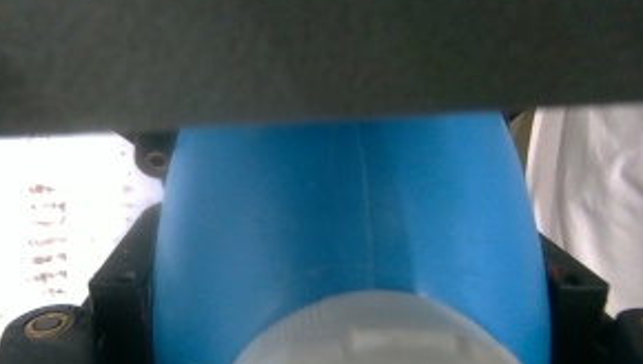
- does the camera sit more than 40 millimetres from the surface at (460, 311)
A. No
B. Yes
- B
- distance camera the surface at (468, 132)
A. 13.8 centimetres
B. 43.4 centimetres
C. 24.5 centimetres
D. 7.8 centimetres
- D
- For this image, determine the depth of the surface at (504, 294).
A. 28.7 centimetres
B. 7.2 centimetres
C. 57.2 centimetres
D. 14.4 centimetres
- B
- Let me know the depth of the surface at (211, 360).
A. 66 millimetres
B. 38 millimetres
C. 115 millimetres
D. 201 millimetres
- A
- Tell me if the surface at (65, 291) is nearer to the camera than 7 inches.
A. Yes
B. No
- B
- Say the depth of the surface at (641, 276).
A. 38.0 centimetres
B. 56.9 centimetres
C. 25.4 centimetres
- A
